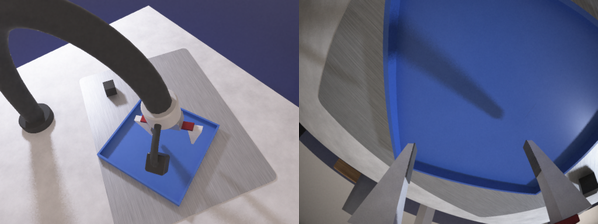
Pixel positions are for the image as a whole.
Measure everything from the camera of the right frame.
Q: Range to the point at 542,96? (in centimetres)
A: 10.4 cm.
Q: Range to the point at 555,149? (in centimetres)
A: 13.5 cm.
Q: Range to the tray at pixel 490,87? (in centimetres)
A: 11.1 cm.
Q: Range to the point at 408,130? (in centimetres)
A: 16.3 cm.
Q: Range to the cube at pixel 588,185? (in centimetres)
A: 14.5 cm.
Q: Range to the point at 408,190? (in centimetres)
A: 30.7 cm.
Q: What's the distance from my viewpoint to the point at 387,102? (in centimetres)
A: 12.6 cm.
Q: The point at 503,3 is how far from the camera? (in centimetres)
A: 7.2 cm.
